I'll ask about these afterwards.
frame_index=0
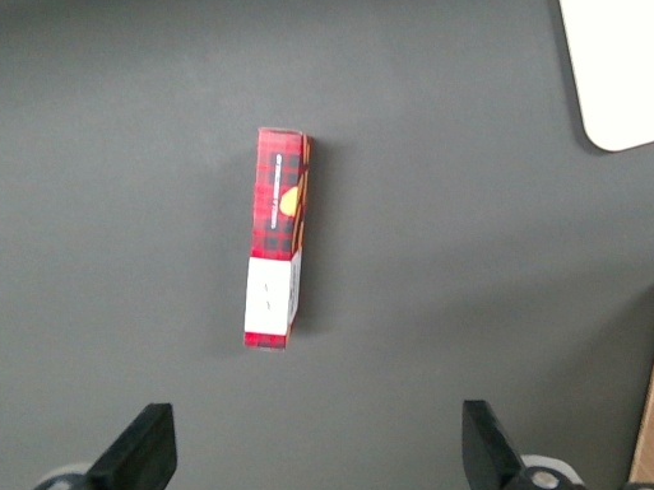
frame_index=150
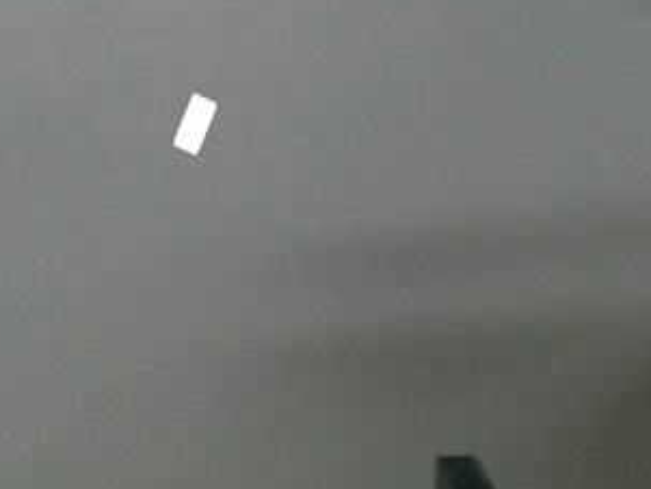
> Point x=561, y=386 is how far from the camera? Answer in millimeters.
610 millimeters.
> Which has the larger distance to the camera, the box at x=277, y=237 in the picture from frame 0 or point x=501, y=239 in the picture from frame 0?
Point x=501, y=239 in the picture from frame 0.
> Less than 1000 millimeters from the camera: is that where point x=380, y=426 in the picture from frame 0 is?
Yep.
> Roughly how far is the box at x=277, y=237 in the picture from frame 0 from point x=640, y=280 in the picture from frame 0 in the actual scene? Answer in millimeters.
423 millimeters.
